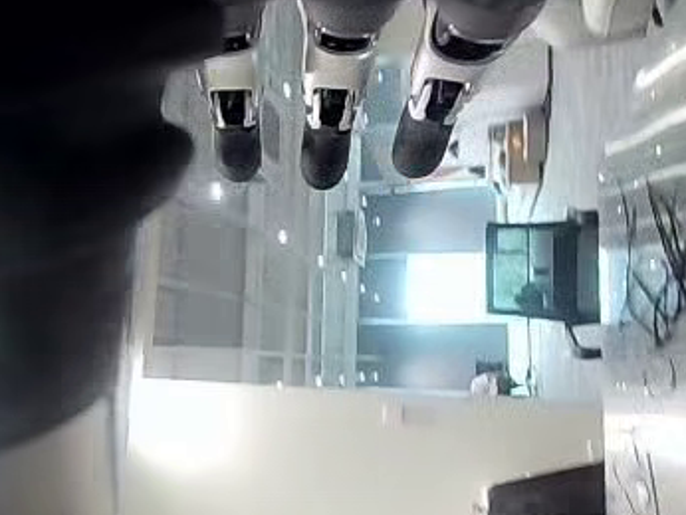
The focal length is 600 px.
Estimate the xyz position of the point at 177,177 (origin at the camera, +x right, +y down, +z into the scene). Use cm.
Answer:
(-1.7, -0.8, 6.0)

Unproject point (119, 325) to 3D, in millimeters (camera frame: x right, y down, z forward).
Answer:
(-25, 8, 63)

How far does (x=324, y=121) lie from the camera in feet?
0.570

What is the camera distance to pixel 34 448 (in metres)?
0.058

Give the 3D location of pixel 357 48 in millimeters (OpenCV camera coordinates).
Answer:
(3, -51, 150)

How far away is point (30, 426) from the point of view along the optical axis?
2.23 inches

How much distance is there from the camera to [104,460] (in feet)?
0.218

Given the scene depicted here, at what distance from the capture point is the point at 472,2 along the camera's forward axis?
0.095 meters

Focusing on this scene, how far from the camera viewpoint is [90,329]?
0.058m

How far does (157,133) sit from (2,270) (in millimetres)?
19

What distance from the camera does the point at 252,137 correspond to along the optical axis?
0.580 feet

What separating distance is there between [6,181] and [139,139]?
12 millimetres

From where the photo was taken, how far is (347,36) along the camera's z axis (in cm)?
14.2

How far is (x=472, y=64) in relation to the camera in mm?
140
